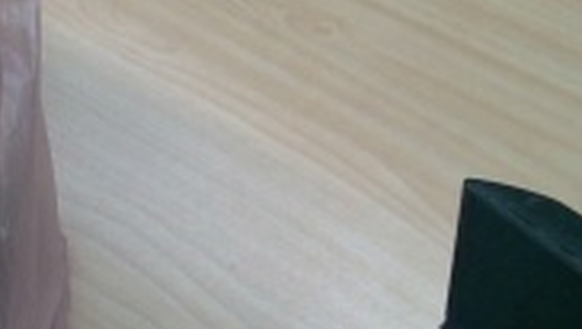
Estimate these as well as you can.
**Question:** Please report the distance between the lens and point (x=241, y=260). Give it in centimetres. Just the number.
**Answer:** 31.6

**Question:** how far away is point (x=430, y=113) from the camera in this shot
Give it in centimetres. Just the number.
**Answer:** 38.1

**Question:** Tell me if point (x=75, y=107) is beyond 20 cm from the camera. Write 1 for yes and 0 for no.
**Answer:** 1

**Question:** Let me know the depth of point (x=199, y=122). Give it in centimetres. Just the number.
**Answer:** 35.9

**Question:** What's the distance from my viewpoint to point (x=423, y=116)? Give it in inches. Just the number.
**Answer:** 15.0

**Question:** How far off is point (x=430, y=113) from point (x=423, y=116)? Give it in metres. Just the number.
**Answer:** 0.004

